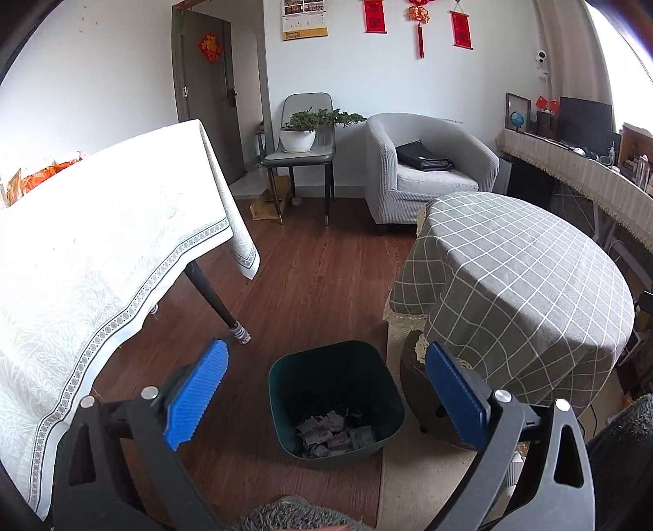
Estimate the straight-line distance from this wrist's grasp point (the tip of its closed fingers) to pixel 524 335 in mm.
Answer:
243

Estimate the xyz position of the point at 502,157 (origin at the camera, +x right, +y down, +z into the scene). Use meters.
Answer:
(1.324, -0.847, 1.380)

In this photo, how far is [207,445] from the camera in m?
0.54

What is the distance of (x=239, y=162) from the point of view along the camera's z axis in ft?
8.53

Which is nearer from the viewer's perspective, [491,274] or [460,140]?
[491,274]

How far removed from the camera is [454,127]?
1.25m

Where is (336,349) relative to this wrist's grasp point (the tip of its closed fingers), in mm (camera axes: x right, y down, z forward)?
(25, 126, 367)

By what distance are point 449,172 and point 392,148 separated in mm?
456

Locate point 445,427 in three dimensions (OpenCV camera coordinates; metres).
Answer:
(0.278, 0.360, 0.446)

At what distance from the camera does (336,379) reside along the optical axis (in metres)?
0.57

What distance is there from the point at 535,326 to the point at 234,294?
1072mm

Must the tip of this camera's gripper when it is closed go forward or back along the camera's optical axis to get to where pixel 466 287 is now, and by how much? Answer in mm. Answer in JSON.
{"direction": "forward", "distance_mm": 148}

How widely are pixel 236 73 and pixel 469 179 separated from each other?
2.60 meters

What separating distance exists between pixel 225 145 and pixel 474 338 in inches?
109.65

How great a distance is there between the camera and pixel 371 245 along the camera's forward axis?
1.32 metres

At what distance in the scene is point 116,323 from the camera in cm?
28.8

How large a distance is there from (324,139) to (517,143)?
53.18 inches

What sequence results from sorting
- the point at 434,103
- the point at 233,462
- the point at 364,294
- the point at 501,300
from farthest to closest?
1. the point at 434,103
2. the point at 364,294
3. the point at 233,462
4. the point at 501,300

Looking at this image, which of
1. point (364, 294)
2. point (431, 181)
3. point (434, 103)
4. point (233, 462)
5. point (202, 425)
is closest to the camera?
point (233, 462)

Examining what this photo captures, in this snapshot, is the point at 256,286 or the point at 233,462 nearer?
the point at 233,462

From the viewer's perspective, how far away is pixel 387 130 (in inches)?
54.41

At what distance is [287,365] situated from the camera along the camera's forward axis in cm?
48.2

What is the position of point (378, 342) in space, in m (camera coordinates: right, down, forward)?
(0.185, 0.244, 0.826)

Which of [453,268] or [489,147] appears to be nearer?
[453,268]

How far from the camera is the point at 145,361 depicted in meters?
0.76

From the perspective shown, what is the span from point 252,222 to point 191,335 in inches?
37.80

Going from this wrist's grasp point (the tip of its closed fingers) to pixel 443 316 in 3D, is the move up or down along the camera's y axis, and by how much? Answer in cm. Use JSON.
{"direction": "down", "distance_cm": 2.7}
